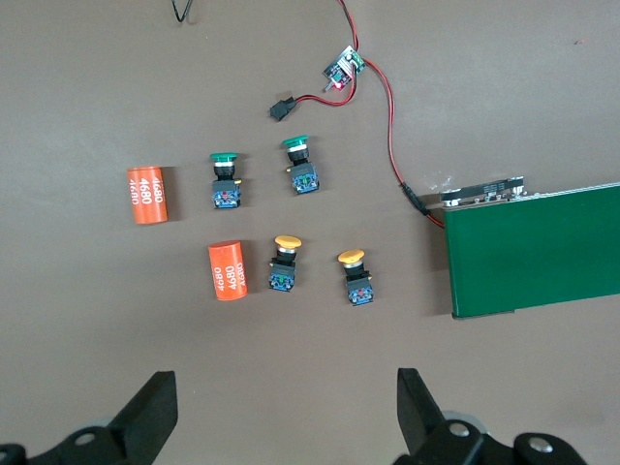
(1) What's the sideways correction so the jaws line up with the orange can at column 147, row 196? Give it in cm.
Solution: left: 22 cm
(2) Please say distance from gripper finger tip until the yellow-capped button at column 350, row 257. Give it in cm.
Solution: approx. 39 cm
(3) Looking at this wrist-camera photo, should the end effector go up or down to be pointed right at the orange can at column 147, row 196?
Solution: up
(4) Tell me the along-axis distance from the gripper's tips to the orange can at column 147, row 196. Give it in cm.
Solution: approx. 37 cm
